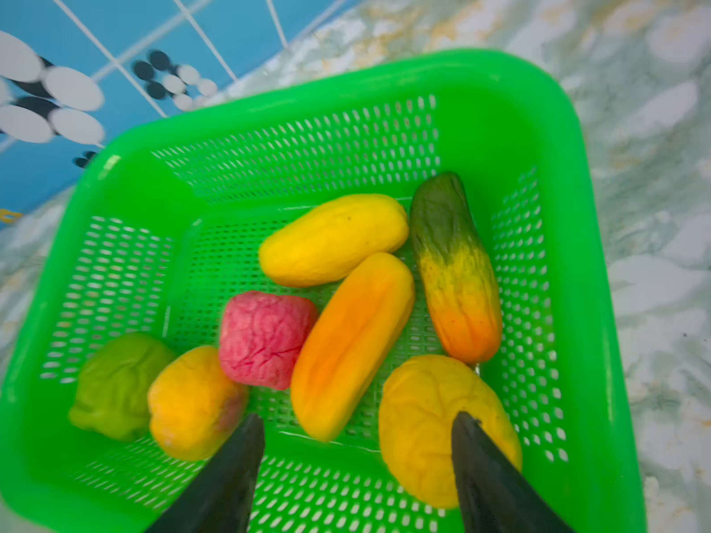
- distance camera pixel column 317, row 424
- 0.19 meters.
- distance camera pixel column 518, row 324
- 0.16 meters.
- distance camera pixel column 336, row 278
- 0.22 meters.
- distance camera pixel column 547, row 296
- 0.14 meters.
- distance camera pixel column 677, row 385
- 0.17 meters.
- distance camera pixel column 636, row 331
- 0.19 meters.
